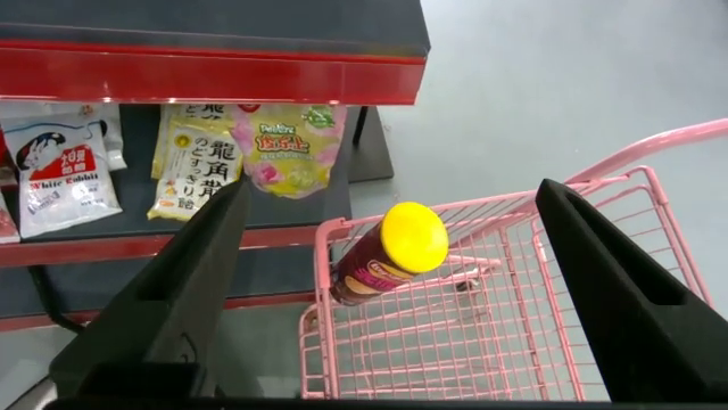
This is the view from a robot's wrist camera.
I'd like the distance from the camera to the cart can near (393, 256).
Somewhere near 34 centimetres.
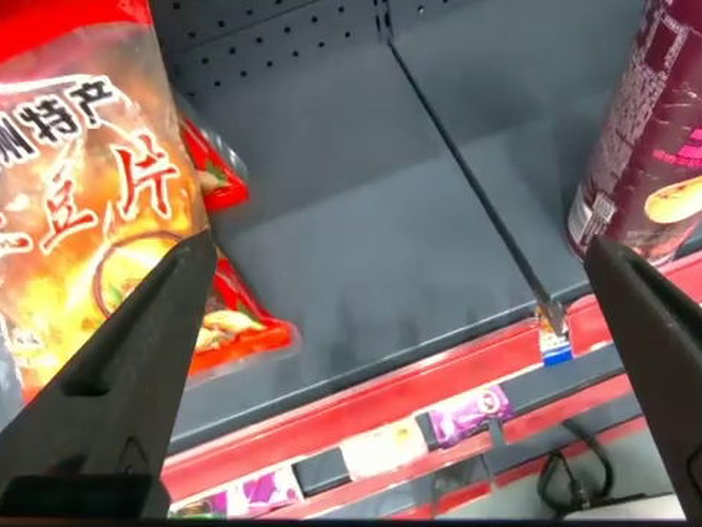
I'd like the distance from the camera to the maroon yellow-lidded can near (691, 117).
Somewhere near 18 centimetres.
